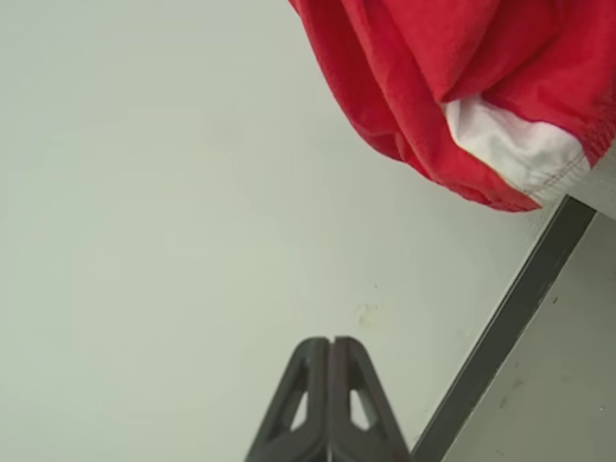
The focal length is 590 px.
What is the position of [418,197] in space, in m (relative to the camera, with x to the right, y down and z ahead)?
(0.112, -0.035, 0.619)

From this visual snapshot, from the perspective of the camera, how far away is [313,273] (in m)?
0.64

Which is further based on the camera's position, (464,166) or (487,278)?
(487,278)

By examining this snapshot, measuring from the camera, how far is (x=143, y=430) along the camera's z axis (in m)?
0.68

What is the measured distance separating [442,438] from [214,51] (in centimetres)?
55.2

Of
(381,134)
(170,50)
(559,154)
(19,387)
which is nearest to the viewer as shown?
(559,154)

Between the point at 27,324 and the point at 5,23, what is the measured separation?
27.5 cm

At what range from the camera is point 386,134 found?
0.769 ft

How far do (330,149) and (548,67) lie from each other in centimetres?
40.3

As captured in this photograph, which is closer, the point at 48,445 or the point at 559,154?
the point at 559,154

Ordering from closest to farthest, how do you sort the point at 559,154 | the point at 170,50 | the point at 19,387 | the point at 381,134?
the point at 559,154, the point at 381,134, the point at 170,50, the point at 19,387

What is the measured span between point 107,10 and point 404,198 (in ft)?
1.01

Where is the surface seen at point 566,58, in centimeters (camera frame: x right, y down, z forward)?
(7.8, -5.2, 18.3)

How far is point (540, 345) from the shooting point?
0.69m

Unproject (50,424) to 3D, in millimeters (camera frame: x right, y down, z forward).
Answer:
(-292, 215, 652)

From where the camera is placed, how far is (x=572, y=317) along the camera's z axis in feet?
2.17

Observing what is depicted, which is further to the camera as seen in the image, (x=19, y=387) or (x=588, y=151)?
(x=19, y=387)

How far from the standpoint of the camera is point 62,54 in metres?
0.52

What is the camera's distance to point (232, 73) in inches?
21.36

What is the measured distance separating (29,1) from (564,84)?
0.45 m

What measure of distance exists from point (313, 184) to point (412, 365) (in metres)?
0.27

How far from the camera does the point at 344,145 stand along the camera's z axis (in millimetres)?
585

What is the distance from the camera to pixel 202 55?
1.749 feet
